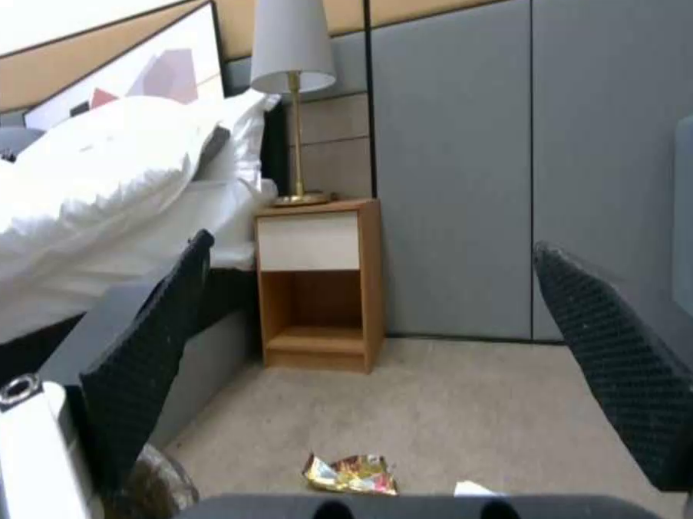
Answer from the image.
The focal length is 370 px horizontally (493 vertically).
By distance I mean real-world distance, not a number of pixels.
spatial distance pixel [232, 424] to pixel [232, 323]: 0.32m
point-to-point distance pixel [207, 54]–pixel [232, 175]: 0.51m
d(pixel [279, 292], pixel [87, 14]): 1.54m
